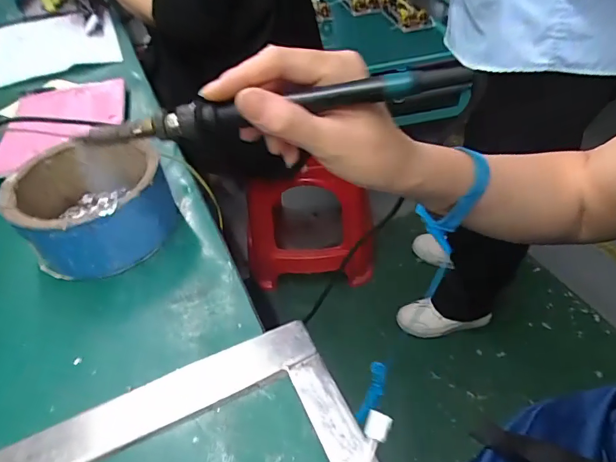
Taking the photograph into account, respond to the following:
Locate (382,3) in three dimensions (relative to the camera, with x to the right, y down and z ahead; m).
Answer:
(0.377, -1.146, 2.079)

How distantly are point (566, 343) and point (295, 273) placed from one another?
0.766 meters

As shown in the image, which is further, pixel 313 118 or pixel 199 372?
pixel 199 372

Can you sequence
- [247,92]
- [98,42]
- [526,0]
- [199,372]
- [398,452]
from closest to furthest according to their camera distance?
1. [247,92]
2. [199,372]
3. [526,0]
4. [98,42]
5. [398,452]

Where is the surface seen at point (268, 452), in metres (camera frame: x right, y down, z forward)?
(-0.024, 0.131, 0.245)

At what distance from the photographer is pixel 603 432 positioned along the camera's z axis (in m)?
0.312

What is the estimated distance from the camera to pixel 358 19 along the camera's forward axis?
203.5 cm

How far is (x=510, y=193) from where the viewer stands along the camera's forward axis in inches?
12.94

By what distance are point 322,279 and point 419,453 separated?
0.510 meters

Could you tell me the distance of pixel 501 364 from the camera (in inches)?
42.53

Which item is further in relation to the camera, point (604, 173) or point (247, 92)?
point (604, 173)

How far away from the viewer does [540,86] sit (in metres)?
0.572

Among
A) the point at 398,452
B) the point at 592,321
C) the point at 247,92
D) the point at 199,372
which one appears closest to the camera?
the point at 247,92

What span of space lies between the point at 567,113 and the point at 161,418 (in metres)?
0.659

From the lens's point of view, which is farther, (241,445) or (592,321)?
(592,321)

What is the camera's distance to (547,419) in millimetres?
366

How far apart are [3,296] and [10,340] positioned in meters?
0.045

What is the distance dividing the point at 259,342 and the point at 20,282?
0.700ft

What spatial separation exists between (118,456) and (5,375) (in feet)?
0.353

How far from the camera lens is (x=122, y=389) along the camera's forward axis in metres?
0.273

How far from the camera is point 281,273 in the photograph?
1200 millimetres

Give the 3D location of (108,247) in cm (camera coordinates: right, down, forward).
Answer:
(-15.5, 1.3, 32.3)

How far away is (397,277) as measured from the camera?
1292 mm
